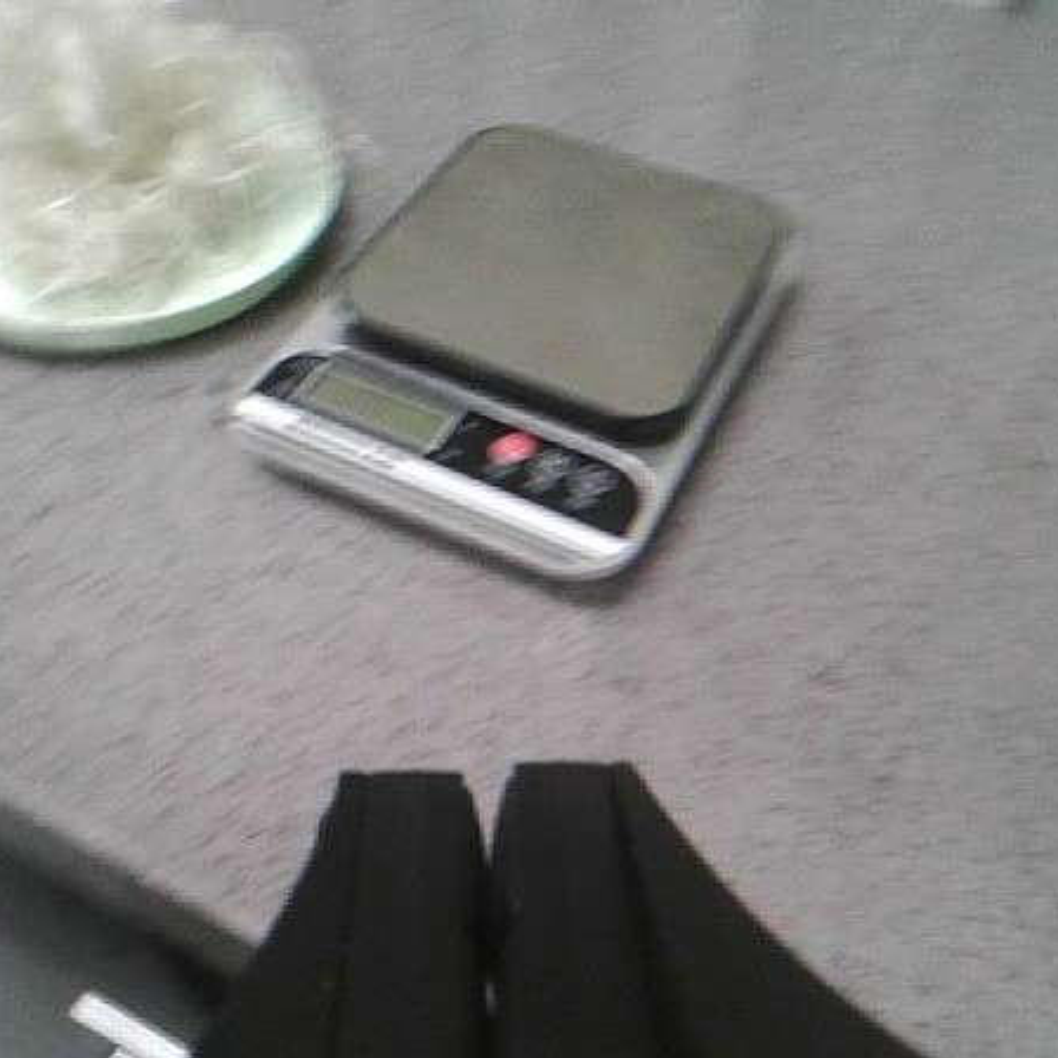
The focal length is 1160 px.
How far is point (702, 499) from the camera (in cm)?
40.7
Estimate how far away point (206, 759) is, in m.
0.330
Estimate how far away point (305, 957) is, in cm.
8.3
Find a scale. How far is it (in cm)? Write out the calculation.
Position in the image: (511, 376)
Edge pixels: (365, 248), (704, 435)
Size in pixels = √((704 − 365)² + (435 − 248)²) = 387 px
Real size ≈ 14.2 cm
Depth = focal length × real size ÷ size in pixels = 1160 × 14.2 ÷ 387 = 42.6 cm
